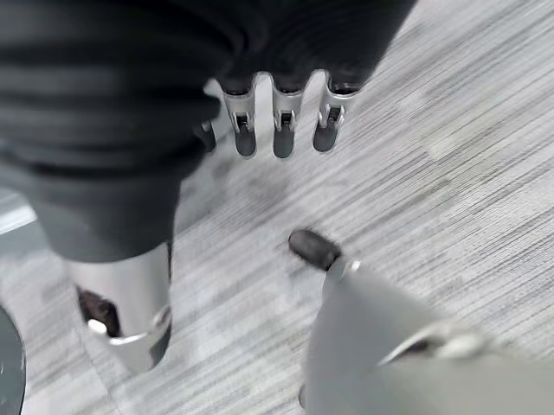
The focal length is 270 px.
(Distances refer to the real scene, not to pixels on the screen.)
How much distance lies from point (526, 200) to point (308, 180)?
17.16 inches

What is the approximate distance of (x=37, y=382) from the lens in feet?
2.386

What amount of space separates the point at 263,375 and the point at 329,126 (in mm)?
611

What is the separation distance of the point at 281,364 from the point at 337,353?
525 mm

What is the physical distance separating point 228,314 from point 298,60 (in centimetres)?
62.2

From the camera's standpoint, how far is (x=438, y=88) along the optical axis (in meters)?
0.566

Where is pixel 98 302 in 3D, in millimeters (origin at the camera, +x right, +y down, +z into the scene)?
(-54, 27, 90)

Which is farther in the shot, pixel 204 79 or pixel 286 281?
pixel 286 281

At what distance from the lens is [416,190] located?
1.880ft

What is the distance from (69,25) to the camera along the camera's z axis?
51 mm

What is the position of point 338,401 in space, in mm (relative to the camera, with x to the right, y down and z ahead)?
(50, 118, 179)

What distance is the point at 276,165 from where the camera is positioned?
60.7cm

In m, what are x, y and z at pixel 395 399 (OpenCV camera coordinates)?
(0.072, 0.096, 0.148)

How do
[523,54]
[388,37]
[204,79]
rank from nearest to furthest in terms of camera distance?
[204,79] < [388,37] < [523,54]

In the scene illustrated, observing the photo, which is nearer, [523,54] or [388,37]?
[388,37]

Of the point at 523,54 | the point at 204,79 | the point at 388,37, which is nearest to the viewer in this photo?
the point at 204,79

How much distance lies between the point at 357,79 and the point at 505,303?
691 mm

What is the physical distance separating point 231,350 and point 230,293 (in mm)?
133

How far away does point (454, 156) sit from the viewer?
1.848 ft

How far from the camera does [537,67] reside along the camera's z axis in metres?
0.539

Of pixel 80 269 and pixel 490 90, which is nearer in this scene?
pixel 80 269

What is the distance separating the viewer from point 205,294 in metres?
0.640

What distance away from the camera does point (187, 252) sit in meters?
0.643
